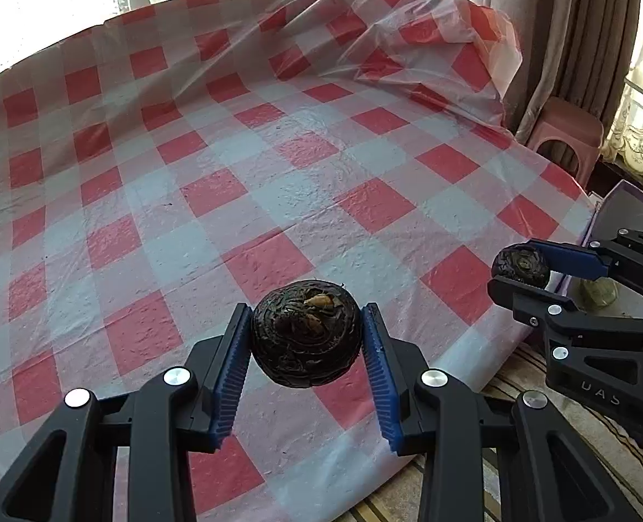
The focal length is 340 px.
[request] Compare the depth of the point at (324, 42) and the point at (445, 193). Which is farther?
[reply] That's the point at (324, 42).
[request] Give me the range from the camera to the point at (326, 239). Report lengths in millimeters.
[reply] I'd say 281 millimeters.
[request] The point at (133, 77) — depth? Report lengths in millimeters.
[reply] Looks like 409 millimeters.
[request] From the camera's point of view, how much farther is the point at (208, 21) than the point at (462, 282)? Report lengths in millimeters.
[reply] Approximately 192 millimeters.
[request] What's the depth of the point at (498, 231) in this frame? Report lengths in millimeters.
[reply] It's 281 millimeters away.
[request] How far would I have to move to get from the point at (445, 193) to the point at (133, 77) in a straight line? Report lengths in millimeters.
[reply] That's roughly 473 millimeters.
